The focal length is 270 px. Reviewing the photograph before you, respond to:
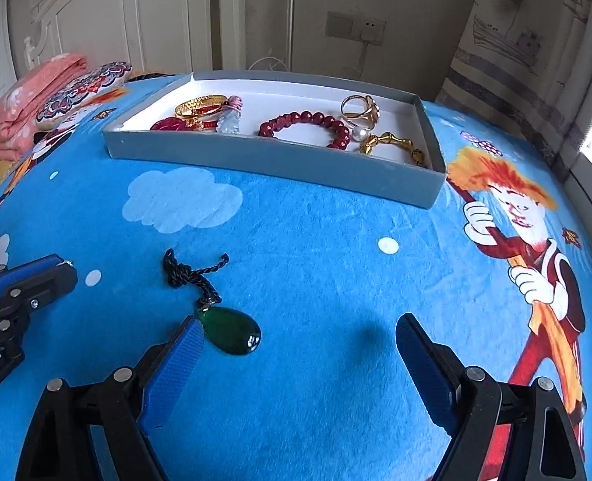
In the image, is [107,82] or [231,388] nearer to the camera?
[231,388]

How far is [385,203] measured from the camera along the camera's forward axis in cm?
17.9

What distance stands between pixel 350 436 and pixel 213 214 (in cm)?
14.7

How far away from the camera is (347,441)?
0.089 metres

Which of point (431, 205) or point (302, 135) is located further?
point (302, 135)

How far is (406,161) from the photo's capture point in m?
0.213

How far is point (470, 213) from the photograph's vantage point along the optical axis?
180 mm

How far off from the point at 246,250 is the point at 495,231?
0.605 ft

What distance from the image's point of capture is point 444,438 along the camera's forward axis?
8.5 centimetres

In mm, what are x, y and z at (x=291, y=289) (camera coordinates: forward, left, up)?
(136, 2, -25)

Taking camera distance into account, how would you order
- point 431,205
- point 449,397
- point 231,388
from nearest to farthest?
1. point 449,397
2. point 231,388
3. point 431,205

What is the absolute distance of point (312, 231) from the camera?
0.524 feet

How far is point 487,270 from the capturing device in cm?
14.6

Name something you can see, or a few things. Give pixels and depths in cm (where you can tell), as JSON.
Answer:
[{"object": "box", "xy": [273, 158], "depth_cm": 17.9}, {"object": "black cord", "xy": [188, 272]}, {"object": "green teardrop pendant", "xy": [230, 333], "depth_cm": 11.4}]

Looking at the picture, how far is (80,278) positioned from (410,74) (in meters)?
0.929

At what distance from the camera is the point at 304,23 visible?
2.122 ft

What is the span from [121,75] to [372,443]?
98.8cm

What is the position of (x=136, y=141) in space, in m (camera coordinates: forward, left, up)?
(0.191, 0.137, 0.086)
